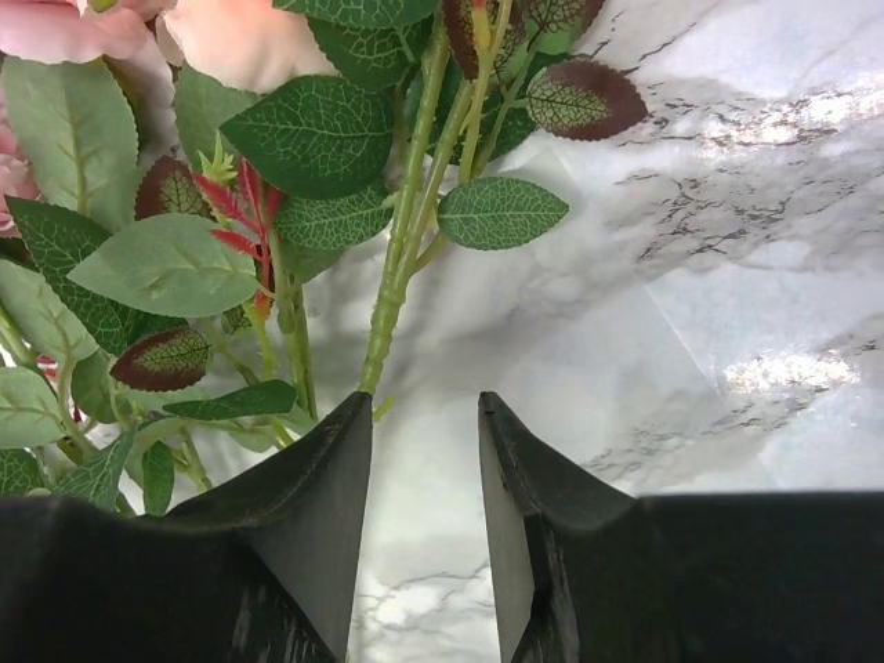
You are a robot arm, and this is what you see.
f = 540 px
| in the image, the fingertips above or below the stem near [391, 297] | below |
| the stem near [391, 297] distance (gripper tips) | 31 mm |
